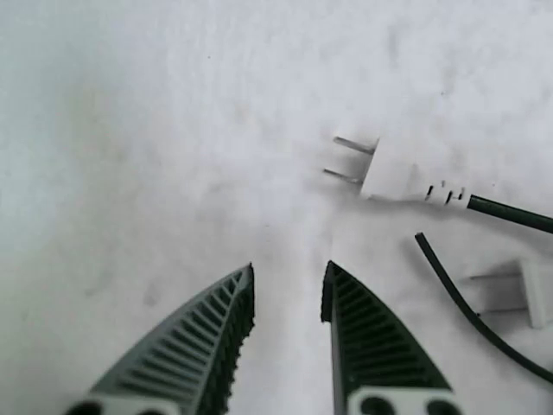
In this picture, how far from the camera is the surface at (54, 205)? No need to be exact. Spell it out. fifteen centimetres
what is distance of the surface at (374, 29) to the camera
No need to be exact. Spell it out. fourteen centimetres
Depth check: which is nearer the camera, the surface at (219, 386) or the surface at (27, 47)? the surface at (219, 386)
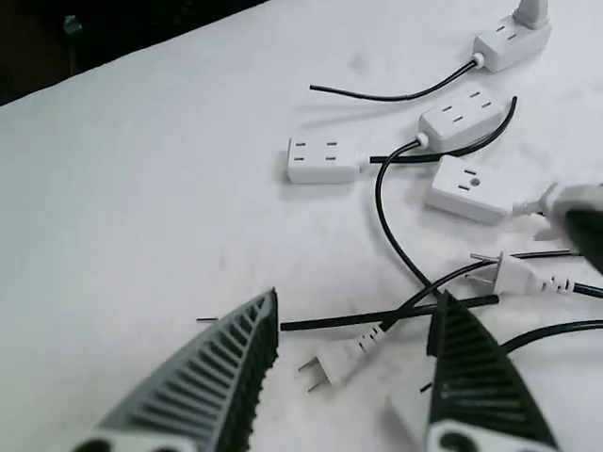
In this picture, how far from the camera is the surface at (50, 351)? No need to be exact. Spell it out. twenty-six centimetres
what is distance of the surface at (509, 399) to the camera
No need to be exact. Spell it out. nine centimetres
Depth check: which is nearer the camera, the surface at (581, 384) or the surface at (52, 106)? the surface at (581, 384)
